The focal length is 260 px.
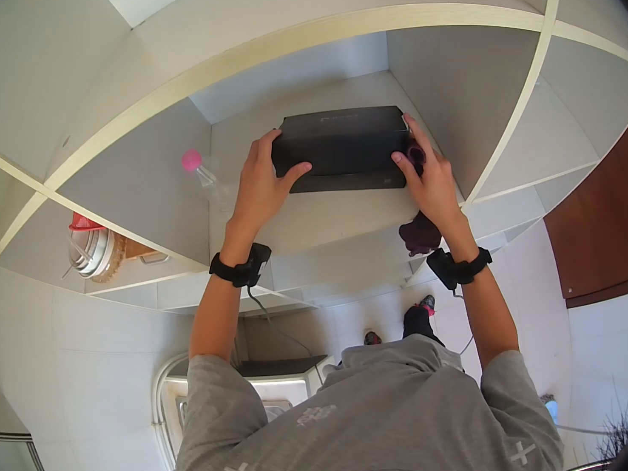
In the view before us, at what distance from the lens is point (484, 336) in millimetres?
323

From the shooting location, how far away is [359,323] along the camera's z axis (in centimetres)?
145.6

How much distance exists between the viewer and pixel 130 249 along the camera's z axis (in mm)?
501

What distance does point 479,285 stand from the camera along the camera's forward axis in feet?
1.053

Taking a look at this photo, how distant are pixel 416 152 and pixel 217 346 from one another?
399 millimetres

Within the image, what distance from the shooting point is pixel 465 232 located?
32.7 centimetres

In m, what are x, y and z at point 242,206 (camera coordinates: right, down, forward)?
(-0.096, -0.040, 0.345)

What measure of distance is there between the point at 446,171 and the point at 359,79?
344 millimetres

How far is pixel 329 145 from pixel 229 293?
10.20 inches

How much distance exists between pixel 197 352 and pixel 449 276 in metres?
0.414

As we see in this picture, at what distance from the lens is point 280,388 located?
69.2cm

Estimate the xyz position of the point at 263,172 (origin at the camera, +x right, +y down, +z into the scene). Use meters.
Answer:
(-0.068, -0.086, 0.344)

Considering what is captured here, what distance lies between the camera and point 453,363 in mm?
500

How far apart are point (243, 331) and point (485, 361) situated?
1.402 meters

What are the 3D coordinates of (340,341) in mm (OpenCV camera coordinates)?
(162, 613, 1425)

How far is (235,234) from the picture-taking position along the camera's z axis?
1.138 feet

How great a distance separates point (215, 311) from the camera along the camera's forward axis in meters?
0.349
